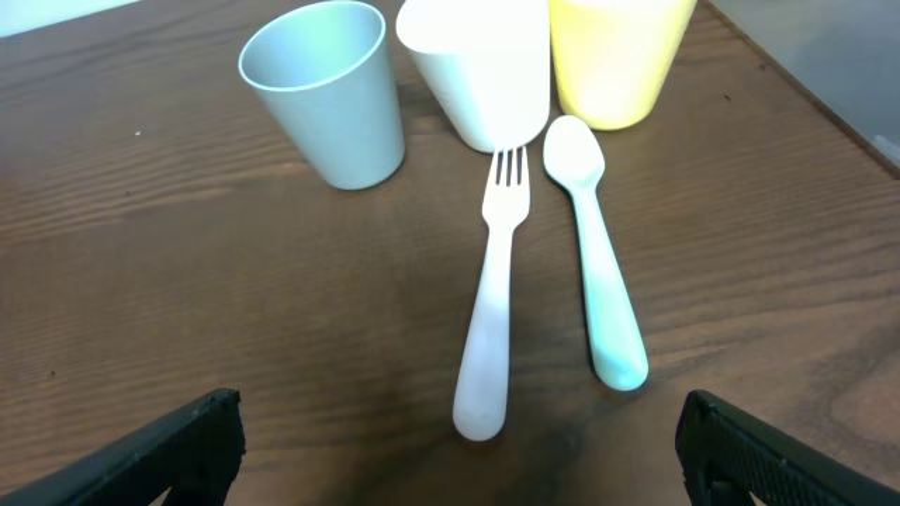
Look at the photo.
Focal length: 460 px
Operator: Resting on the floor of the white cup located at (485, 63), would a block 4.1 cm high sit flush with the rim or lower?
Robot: yes
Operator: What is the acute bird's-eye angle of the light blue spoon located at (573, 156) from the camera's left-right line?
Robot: ~87 deg
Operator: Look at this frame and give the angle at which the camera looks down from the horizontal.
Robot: ~54 deg
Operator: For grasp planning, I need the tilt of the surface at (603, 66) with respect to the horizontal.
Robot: ~79 deg
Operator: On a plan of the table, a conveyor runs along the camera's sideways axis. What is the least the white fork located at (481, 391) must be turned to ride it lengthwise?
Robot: ~79 deg
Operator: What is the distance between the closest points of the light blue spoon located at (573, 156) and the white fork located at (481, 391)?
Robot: ~1.0 cm
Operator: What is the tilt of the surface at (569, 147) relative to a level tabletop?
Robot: ~4 deg
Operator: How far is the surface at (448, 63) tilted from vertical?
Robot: ~13 deg
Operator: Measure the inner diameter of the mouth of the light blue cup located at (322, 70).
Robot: ~7.0 cm
